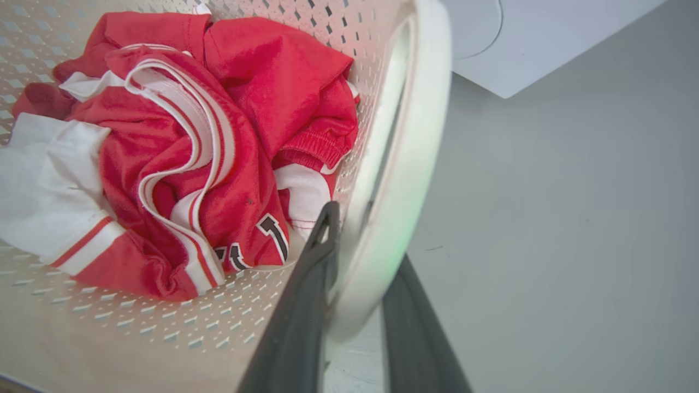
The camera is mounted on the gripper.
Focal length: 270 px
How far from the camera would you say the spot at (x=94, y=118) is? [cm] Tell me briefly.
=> Looking through the camera, the spot at (x=94, y=118) is about 16 cm away.
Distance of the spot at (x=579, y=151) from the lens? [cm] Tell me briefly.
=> The spot at (x=579, y=151) is at a depth of 27 cm.
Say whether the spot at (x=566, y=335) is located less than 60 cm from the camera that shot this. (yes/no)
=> Yes.
